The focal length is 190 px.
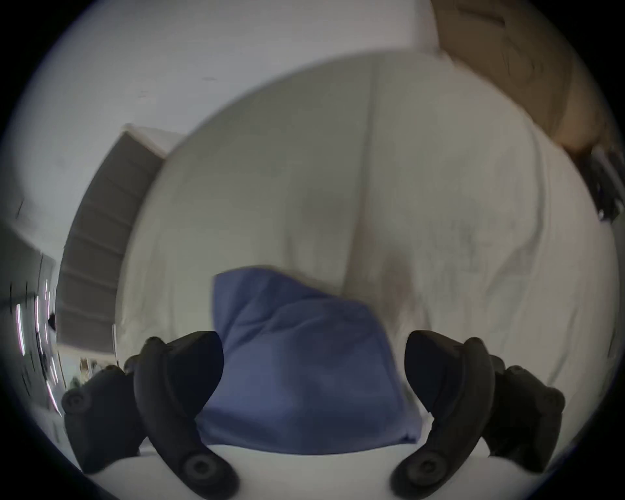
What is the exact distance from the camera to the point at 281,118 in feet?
0.975

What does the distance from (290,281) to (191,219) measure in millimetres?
259

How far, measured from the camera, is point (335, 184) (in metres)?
0.195

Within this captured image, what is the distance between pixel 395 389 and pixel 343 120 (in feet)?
1.071

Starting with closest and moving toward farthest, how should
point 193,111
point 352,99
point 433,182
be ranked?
point 433,182
point 352,99
point 193,111

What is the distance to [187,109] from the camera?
23.85 inches

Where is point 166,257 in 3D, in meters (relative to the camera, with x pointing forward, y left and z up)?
(0.312, 0.309, -0.016)

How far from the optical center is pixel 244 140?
31.9cm

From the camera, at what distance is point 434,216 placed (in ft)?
0.473

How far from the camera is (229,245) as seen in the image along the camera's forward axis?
0.760 ft

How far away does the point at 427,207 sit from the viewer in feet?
0.490

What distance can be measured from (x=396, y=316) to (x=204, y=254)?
26.5 centimetres

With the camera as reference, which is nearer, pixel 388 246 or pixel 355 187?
pixel 388 246

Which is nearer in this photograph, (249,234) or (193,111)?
(249,234)

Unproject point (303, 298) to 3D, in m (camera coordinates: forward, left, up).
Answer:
(0.164, 0.008, -0.044)

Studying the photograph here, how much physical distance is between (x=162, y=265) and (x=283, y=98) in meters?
0.464

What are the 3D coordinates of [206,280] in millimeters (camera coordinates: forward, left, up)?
(231, 149, -43)

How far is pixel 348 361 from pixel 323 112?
34.4 centimetres

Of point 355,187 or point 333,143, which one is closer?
point 355,187

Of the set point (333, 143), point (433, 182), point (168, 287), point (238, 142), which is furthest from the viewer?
point (238, 142)

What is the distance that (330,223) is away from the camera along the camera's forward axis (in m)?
0.183

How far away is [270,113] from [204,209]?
24.7 centimetres

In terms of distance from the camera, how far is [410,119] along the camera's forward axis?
0.609 feet
